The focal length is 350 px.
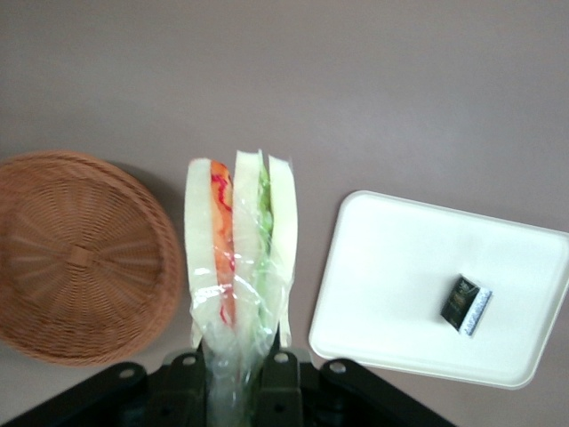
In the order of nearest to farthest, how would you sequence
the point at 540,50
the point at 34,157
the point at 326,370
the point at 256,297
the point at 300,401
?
the point at 300,401
the point at 326,370
the point at 256,297
the point at 34,157
the point at 540,50

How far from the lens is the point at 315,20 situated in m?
0.45

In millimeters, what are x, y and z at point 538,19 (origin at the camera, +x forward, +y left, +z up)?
(464, -338, 268)

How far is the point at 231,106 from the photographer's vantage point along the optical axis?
467 mm

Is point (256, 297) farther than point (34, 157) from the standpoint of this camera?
No

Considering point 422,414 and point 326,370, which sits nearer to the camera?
point 422,414

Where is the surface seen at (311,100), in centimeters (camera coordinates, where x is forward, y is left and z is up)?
(47.0, -3.4, 16.0)

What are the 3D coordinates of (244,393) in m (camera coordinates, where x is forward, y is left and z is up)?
(0.117, 0.014, -0.060)

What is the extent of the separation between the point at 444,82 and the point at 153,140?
1.339 ft

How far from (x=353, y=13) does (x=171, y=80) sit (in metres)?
0.26

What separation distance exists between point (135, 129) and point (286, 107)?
0.682 feet

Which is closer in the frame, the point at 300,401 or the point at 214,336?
the point at 300,401

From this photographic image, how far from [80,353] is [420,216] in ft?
1.71

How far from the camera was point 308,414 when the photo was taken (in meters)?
0.11

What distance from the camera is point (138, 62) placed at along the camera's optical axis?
45.2 centimetres

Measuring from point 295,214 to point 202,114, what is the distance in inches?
14.19

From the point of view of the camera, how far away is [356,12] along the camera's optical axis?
452 mm

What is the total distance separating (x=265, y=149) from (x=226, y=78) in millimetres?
107

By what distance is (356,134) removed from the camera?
0.48 m

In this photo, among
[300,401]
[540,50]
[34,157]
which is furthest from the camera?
[540,50]

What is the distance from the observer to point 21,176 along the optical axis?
17.08 inches

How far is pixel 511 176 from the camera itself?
0.50 m

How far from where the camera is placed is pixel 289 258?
0.480 feet
